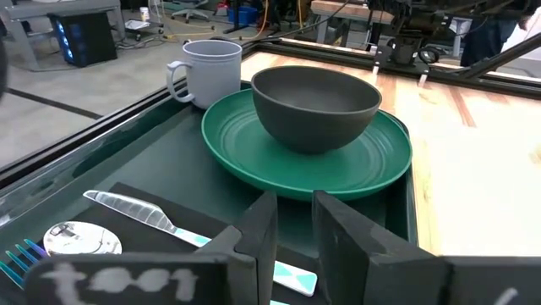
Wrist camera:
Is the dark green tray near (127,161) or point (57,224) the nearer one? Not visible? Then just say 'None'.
point (57,224)
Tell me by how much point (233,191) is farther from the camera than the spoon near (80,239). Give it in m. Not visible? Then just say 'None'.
0.079 m
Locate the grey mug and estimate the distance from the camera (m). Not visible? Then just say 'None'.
(210,72), 0.399 m
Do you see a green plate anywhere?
yes
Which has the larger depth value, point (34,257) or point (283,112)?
point (283,112)
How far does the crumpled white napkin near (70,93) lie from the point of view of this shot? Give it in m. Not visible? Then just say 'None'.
None
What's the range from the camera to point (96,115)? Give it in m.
2.110 m
